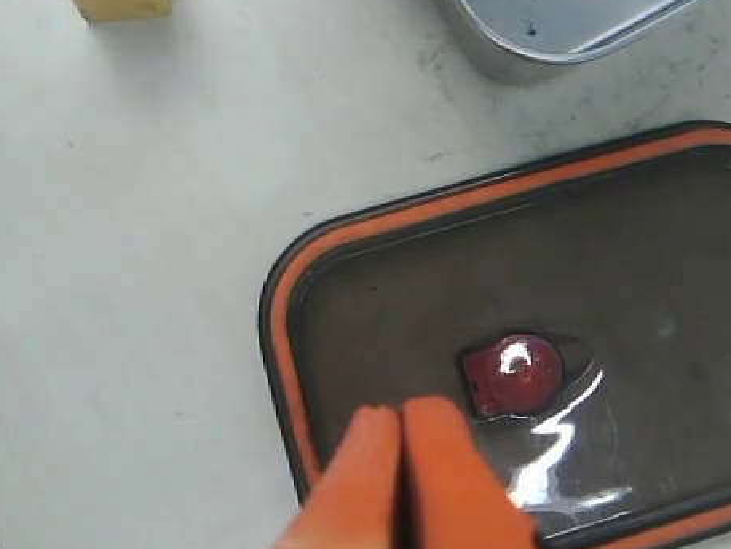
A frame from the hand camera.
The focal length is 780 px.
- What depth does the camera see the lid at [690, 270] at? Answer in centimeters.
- I'd say 31.2 cm.
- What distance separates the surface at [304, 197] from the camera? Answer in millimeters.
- The depth is 313 mm.
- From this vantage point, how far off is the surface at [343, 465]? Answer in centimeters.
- 9.7 cm, roughly.
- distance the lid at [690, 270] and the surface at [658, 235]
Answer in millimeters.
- About 19 mm apart.
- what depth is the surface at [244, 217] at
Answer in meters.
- I'd estimate 0.312 m.
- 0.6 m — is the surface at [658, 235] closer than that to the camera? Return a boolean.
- true
